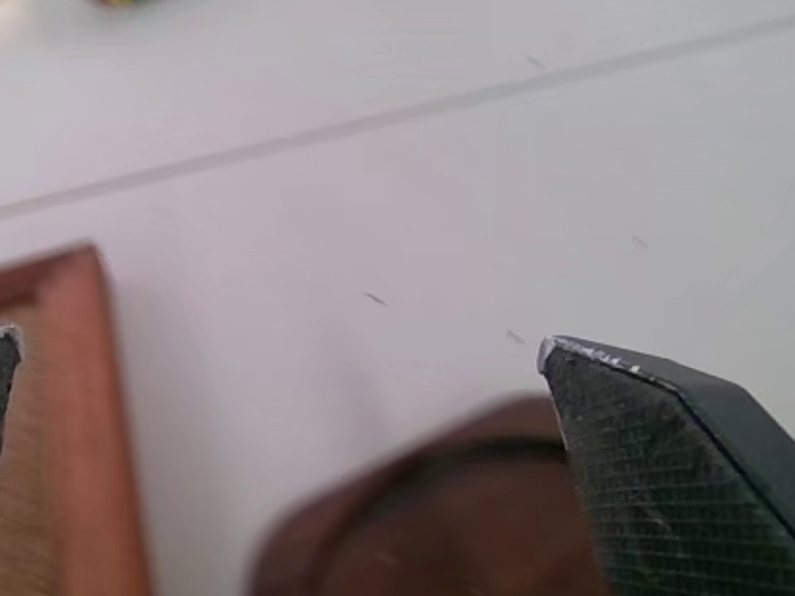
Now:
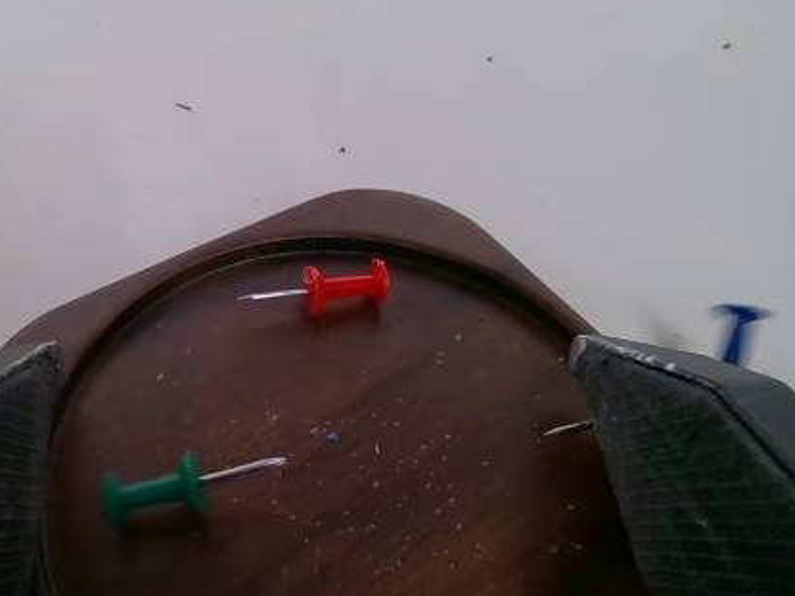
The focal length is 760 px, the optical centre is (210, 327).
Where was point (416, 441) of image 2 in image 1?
out of view
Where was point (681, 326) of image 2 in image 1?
out of view
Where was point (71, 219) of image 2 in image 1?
[298, 405]
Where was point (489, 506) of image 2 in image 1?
out of view
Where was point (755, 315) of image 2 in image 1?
out of view
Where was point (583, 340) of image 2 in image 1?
on the gripper
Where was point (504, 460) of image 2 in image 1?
out of view
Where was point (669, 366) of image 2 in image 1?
on the gripper
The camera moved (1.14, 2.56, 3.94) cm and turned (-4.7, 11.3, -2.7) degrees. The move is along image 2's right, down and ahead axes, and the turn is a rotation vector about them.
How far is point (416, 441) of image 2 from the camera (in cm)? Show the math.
Match in image 1: out of view, so can't triangulate
Depth by eye ≈ 11.0 cm
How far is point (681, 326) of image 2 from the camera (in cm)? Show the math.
Match in image 1: out of view, so can't triangulate
Depth by eye ≈ 13.3 cm
